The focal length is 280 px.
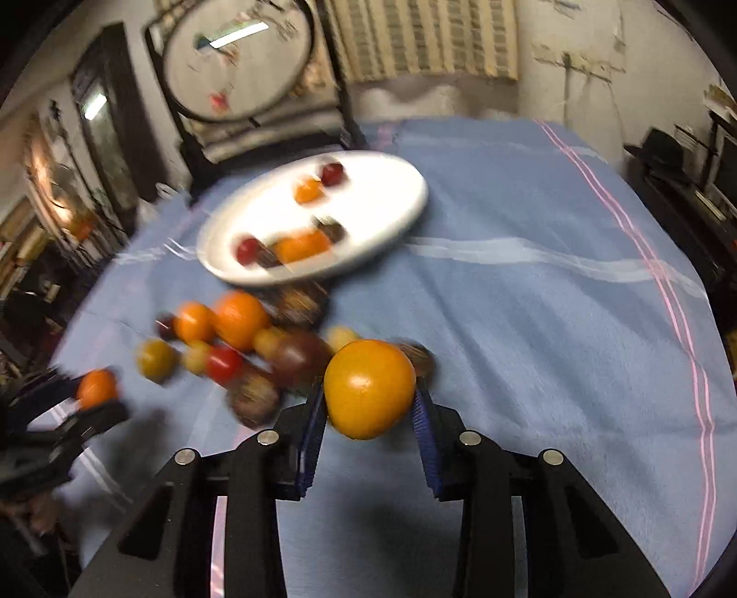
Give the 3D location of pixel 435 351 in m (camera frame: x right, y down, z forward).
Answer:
(0.041, 0.024, 0.177)

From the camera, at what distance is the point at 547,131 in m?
0.415

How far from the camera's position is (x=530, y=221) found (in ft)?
0.814

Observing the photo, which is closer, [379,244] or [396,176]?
[379,244]

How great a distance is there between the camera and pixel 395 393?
100 mm

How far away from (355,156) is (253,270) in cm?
21.4

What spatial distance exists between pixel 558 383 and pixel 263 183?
1.343 ft

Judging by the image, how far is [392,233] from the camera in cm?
22.3

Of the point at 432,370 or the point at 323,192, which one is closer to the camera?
the point at 432,370

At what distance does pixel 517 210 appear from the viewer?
0.862 feet

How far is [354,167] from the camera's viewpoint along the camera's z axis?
0.347m

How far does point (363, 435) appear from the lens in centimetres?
10.1

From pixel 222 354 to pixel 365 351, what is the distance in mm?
128

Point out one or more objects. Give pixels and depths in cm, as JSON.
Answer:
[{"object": "smooth yellow-orange fruit", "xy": [369, 388], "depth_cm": 9.8}, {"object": "tablecloth", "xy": [552, 322], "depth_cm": 17.3}]

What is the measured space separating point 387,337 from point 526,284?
0.118m

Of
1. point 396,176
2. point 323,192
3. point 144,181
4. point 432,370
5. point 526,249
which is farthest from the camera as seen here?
point 144,181

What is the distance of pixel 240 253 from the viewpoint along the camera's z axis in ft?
0.829

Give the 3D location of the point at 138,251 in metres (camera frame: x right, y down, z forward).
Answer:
(-0.431, -0.114, 0.388)
